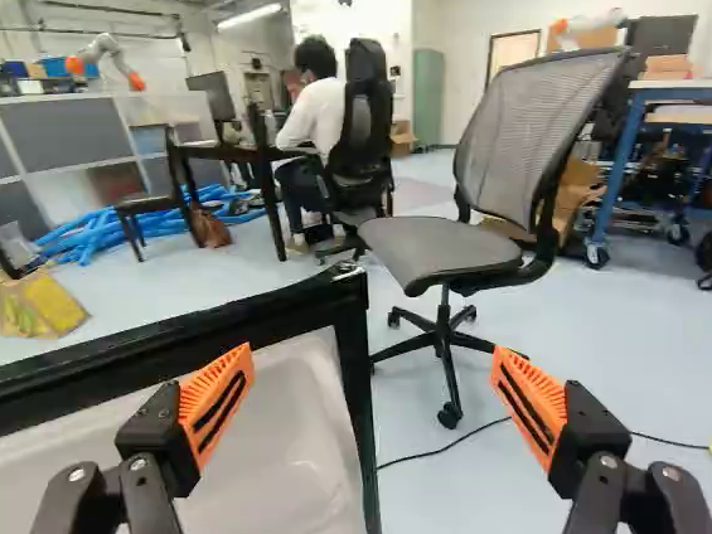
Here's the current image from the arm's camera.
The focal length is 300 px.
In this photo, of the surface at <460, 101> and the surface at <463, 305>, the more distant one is the surface at <460, 101>.
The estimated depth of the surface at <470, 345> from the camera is one hundred thirteen centimetres.
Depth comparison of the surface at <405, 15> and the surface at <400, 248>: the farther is the surface at <405, 15>.
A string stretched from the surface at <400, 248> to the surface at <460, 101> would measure seven hundred thirty-three centimetres.
